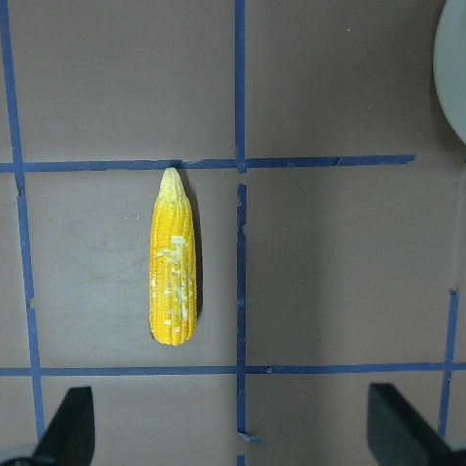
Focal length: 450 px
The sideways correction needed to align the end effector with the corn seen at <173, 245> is 0.032m left.
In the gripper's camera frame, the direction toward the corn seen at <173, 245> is up.
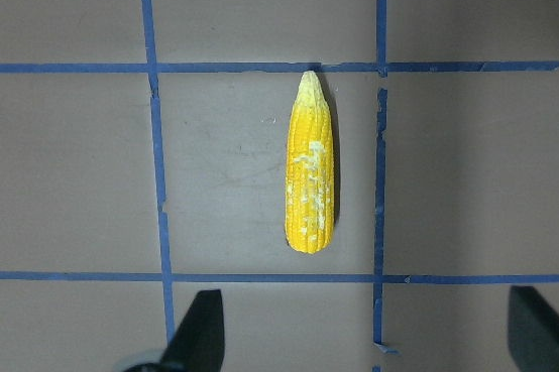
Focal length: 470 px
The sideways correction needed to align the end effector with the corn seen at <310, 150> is 0.028m left.
